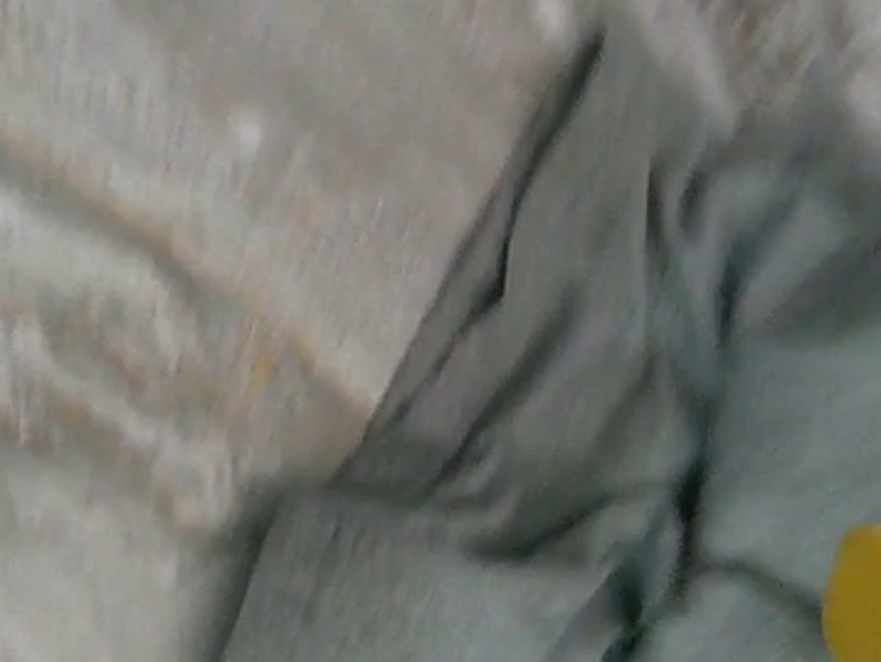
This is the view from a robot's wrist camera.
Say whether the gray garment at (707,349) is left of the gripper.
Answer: No
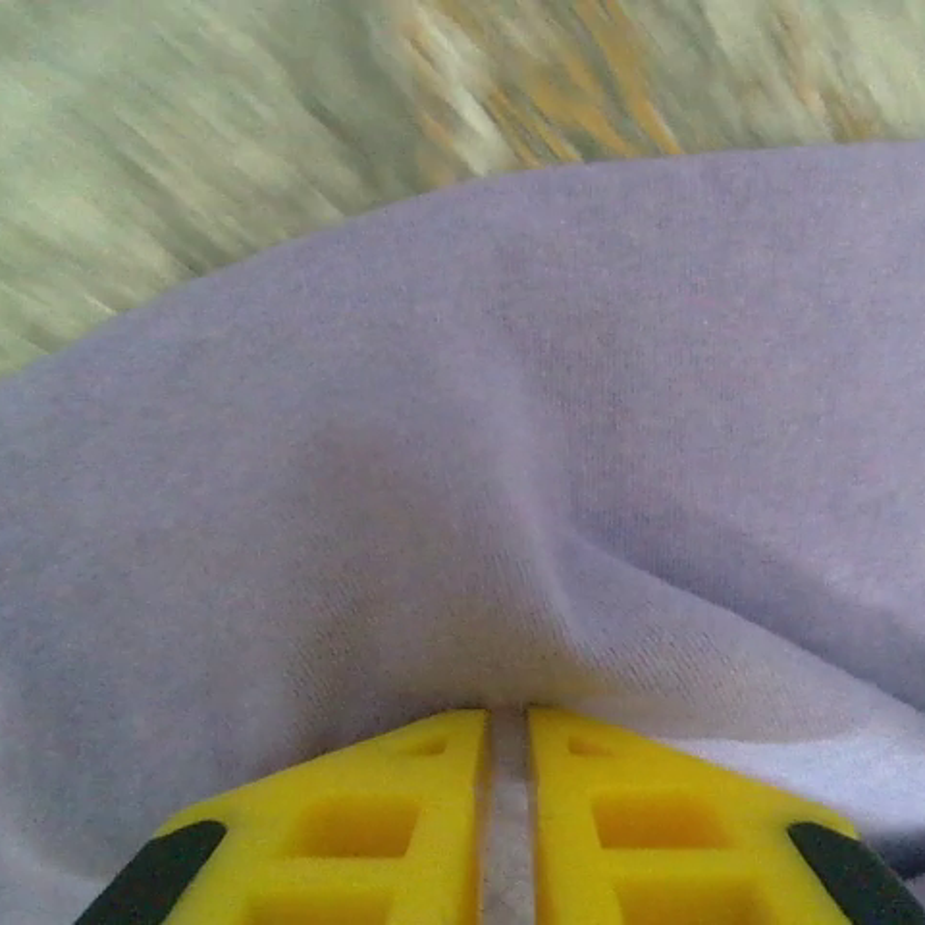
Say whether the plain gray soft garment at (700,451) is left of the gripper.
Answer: No
